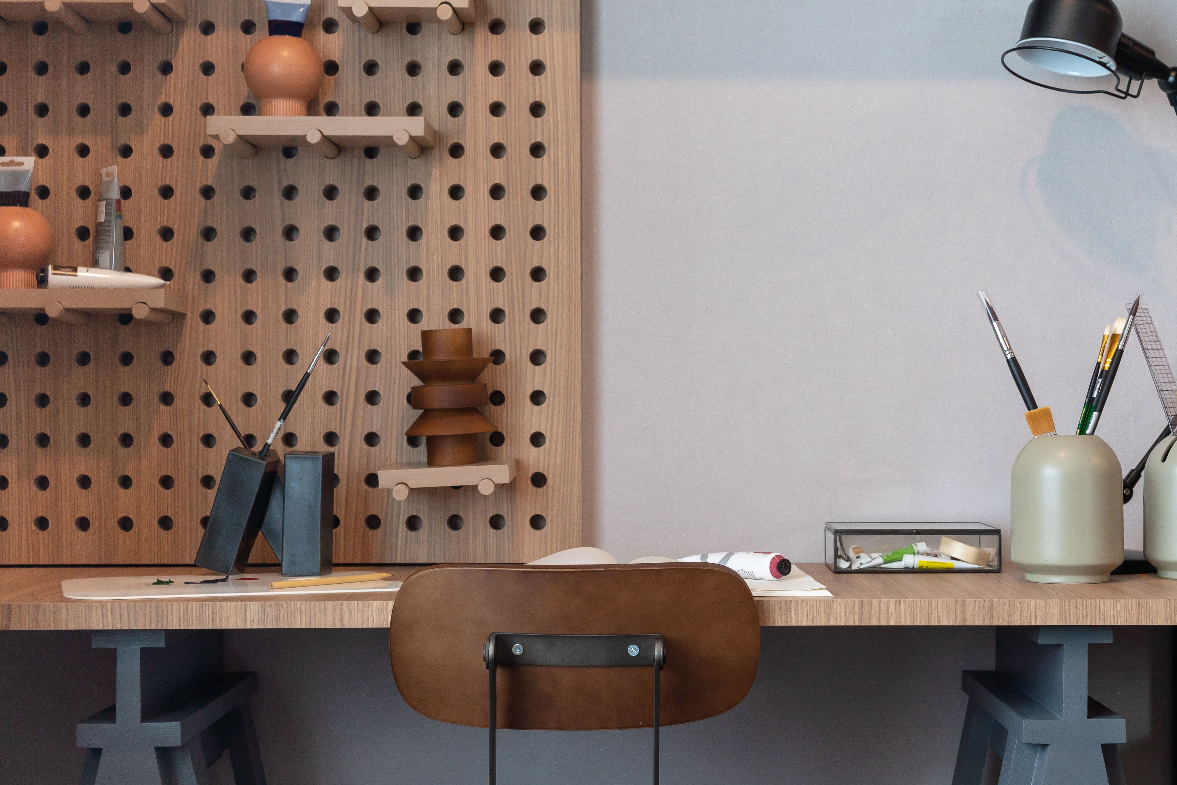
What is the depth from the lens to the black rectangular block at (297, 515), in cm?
134.7
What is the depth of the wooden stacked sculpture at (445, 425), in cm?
143.8
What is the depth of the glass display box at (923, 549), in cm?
140.1
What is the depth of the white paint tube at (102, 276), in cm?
141.0
